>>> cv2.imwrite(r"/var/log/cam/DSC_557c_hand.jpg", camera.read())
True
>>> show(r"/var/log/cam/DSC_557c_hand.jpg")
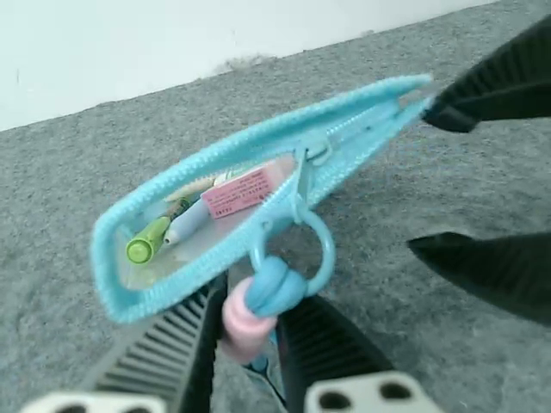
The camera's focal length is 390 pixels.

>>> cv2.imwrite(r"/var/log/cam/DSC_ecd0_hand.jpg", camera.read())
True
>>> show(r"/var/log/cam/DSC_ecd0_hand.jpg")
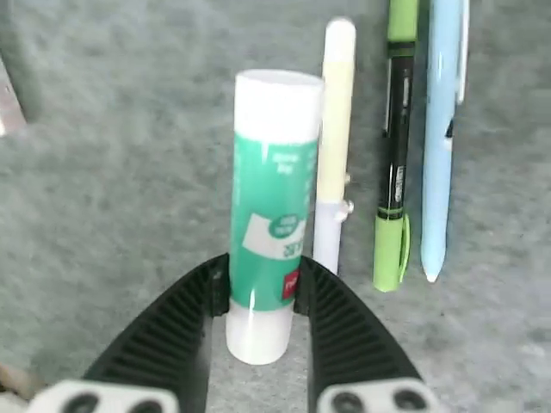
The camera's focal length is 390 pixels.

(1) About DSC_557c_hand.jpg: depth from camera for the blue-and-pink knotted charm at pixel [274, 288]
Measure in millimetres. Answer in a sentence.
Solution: Its depth is about 101mm.
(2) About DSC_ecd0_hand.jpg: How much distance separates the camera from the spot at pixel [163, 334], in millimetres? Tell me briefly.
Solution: Somewhere near 92mm.
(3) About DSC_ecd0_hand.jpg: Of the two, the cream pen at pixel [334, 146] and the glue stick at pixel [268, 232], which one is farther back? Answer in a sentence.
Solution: The cream pen is further.
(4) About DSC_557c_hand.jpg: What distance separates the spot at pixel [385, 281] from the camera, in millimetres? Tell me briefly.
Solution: Roughly 229mm from the viewpoint.
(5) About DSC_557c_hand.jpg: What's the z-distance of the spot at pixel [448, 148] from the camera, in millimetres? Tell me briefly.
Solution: Maybe 290mm.
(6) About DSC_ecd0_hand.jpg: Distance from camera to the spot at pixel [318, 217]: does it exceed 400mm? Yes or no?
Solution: No.
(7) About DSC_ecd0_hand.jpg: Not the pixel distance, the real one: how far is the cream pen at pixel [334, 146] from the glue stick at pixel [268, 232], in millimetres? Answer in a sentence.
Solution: It comes to 68mm.
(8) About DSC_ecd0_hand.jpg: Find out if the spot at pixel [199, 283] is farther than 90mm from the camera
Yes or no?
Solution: Yes.
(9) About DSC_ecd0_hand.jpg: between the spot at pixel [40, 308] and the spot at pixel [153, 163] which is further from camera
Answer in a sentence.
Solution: The spot at pixel [40, 308] sits farther back.
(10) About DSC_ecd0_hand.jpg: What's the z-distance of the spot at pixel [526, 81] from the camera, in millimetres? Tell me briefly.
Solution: Roughly 159mm from the viewpoint.
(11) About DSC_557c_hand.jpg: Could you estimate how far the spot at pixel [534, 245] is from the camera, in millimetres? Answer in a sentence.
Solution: It's 99mm away.
